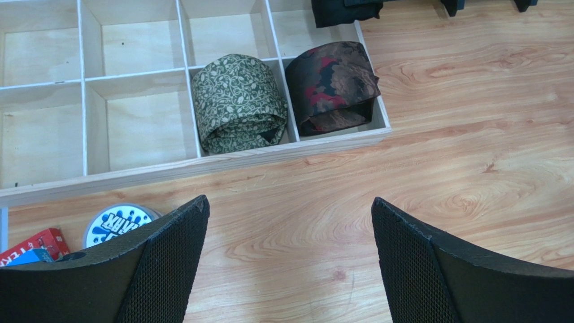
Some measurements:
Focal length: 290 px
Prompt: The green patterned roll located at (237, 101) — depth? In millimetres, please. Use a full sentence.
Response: The green patterned roll located at (237, 101) lies at roughly 285 millimeters from the camera.

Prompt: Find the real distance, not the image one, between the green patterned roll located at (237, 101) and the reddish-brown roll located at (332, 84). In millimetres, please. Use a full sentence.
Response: The distance separating the green patterned roll located at (237, 101) and the reddish-brown roll located at (332, 84) is roughly 98 millimeters.

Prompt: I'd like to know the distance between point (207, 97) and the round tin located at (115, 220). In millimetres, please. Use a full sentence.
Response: The 3D distance between point (207, 97) and the round tin located at (115, 220) comes to 146 millimeters.

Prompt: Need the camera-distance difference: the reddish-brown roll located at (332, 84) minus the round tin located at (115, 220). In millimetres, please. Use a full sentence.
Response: Taking the round tin located at (115, 220) as the reference, the reddish-brown roll located at (332, 84) is farther away by 40 millimeters.

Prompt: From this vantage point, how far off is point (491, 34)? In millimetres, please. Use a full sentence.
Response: Looking through the camera, point (491, 34) is about 469 millimeters away.

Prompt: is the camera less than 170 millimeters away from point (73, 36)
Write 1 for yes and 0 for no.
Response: 0

